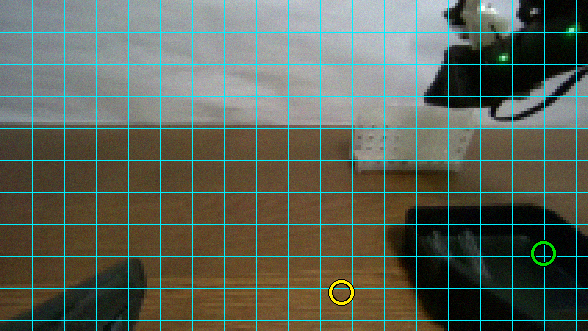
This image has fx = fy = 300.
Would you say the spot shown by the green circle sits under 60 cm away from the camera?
yes
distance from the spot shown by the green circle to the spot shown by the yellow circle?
Straight-line distance, the spot shown by the green circle to the spot shown by the yellow circle: 25.2 cm.
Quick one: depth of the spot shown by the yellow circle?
The spot shown by the yellow circle appears at a camera distance of 29.0 cm.
